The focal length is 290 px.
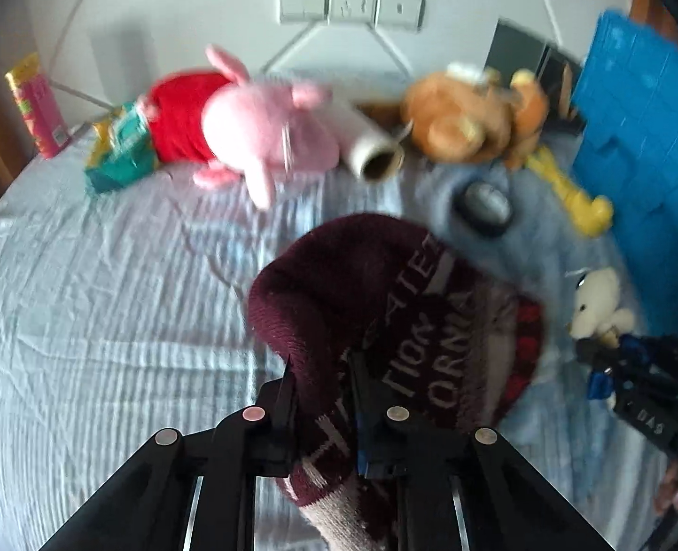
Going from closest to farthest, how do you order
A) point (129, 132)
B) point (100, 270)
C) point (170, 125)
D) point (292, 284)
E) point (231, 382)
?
point (292, 284) < point (231, 382) < point (100, 270) < point (170, 125) < point (129, 132)

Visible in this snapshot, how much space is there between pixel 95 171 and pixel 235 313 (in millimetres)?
226

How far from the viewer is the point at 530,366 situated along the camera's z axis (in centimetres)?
15.0

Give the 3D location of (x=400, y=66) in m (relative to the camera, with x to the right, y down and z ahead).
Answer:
(0.126, -0.414, 0.456)

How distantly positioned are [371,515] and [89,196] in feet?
1.229

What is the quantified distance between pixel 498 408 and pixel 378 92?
347 mm

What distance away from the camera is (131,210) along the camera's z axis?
0.219 meters

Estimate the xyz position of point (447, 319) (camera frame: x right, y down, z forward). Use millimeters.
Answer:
(62, 25, 158)

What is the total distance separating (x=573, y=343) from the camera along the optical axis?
183 mm

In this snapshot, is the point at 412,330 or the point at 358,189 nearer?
the point at 412,330

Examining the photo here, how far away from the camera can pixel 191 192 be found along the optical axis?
23.3 centimetres

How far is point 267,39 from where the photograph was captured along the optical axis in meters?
0.368

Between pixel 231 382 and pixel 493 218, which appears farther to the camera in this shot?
pixel 493 218

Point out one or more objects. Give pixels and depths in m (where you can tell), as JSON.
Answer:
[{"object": "pink pig plush", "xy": [247, 126], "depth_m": 0.169}, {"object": "green packet", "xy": [120, 154], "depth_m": 0.214}, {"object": "cardboard roll", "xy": [377, 159], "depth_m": 0.248}, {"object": "maroon knit hat", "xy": [379, 300], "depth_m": 0.145}, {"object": "pink tube", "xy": [38, 107]}]

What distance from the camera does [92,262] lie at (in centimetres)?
18.7

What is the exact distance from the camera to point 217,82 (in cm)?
18.5

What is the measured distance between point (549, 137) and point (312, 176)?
47.1 cm

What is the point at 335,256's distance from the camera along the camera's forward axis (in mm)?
148
